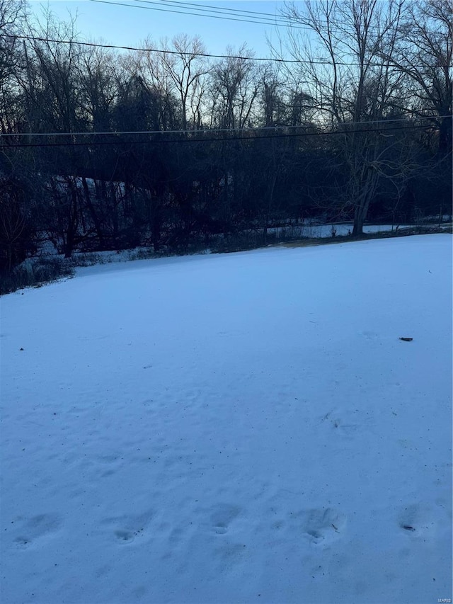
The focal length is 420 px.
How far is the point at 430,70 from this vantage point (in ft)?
89.1

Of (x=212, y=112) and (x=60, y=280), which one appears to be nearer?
(x=60, y=280)

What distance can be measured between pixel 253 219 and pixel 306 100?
8.65 meters

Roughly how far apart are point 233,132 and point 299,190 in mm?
6176

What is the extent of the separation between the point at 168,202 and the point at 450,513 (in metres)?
26.7

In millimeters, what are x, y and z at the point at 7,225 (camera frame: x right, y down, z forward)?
(-9637, -3363, 18516)

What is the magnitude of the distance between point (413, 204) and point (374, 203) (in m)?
2.68

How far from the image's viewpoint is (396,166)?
2402 cm

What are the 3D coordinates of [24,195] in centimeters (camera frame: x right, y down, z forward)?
(-929, -488, 1936)

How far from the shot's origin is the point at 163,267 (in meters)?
16.4

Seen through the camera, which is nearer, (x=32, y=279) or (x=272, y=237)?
(x=32, y=279)

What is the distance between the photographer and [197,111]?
106ft

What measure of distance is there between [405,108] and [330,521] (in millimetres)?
27852

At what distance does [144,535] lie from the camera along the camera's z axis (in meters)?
2.82

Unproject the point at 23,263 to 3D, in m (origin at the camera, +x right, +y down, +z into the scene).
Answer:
(-10.06, -1.93, 20.81)

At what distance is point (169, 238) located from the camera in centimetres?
2747

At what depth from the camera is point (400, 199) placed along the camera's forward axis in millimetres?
30156

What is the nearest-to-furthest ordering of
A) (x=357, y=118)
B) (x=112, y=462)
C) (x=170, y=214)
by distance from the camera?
1. (x=112, y=462)
2. (x=357, y=118)
3. (x=170, y=214)

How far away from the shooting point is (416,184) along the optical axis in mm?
29203

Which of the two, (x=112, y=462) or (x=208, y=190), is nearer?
(x=112, y=462)

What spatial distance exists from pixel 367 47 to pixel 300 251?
1446 centimetres

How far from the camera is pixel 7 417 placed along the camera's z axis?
4402 millimetres

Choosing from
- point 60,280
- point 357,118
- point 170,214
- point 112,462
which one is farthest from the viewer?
point 170,214
